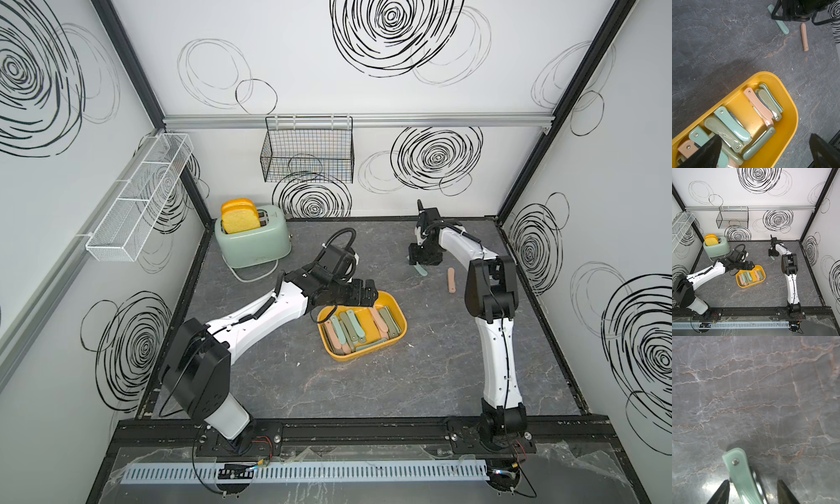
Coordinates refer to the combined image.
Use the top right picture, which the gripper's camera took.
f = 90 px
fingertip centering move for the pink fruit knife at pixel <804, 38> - 0.152m to the right, 0.076m up
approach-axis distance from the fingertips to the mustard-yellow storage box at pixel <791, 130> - 0.095m
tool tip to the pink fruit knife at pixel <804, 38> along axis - 0.331m
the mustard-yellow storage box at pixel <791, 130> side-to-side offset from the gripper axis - 0.066m to the right
